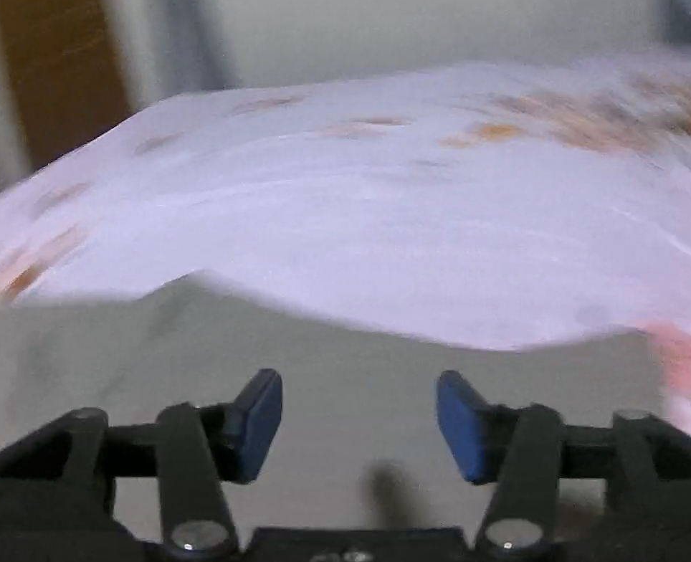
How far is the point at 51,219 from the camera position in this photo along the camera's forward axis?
2.331ft

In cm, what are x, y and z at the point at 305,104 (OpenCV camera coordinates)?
(-8.1, -34.6, 100.7)

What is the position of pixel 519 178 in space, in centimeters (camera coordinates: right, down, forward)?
(16.6, -9.7, 48.3)

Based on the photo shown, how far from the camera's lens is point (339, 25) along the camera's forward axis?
162.9 cm

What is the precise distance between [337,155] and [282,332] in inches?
14.79

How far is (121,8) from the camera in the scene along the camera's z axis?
1.747m

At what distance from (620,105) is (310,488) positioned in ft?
2.206

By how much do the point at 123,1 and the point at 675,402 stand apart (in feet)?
7.048

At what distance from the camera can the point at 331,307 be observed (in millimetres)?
356

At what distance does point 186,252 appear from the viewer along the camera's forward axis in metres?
0.485

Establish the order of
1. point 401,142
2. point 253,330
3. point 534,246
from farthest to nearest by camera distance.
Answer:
point 401,142, point 534,246, point 253,330

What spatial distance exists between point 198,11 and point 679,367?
1872 millimetres

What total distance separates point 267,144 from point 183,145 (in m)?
0.234

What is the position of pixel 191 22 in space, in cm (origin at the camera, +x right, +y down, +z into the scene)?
(-54.1, -88.8, 164.1)

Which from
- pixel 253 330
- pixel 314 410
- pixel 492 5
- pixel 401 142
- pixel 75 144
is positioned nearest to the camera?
pixel 314 410

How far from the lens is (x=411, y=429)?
24.6 cm

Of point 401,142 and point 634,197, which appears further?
point 401,142

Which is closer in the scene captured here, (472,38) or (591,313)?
(591,313)

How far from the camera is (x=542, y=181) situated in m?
0.468

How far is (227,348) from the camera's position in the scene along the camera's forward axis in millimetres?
318

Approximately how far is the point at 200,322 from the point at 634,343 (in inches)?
10.43

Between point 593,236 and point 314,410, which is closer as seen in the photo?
point 314,410

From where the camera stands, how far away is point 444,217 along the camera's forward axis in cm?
44.0
